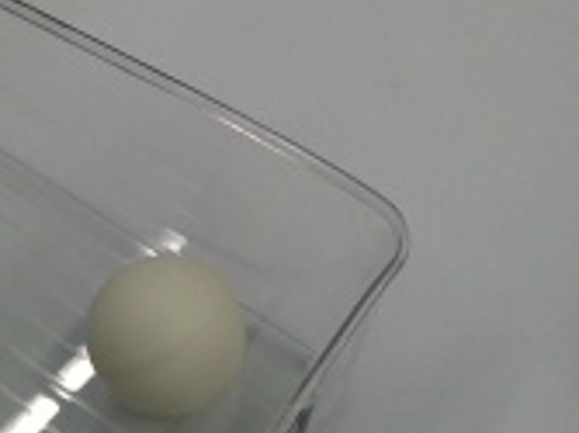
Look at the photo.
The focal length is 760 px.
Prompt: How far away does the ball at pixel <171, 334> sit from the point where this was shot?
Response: 17.9 cm

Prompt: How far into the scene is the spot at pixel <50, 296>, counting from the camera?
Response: 22.3 cm

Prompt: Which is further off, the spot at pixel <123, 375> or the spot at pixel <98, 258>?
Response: the spot at pixel <98, 258>

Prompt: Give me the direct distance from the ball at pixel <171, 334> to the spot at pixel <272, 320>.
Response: 5.4 cm

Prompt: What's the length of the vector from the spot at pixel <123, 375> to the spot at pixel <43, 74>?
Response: 14.4 cm

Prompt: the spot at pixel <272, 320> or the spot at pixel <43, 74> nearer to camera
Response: the spot at pixel <272, 320>

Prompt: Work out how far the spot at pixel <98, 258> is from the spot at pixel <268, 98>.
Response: 8.9 cm

